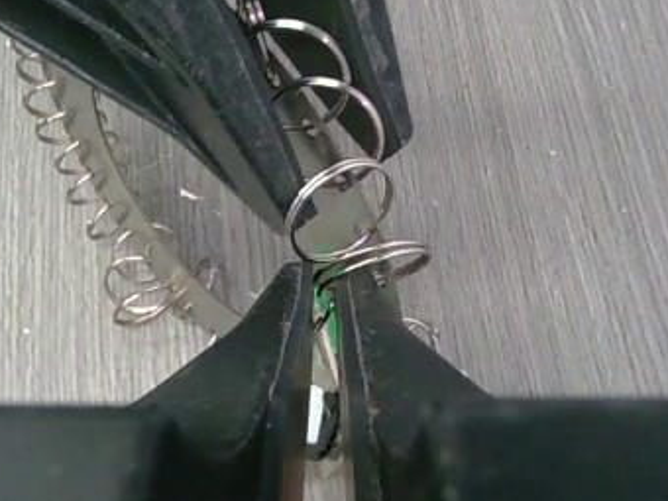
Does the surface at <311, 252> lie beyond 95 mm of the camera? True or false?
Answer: True
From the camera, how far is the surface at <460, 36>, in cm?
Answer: Approx. 30.0 cm
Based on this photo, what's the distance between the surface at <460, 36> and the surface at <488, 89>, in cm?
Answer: Approx. 2.5 cm
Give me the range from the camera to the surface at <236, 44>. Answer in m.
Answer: Approx. 0.113 m
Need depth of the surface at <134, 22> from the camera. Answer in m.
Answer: Approx. 0.106 m
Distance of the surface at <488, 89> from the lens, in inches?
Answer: Approx. 11.5 in
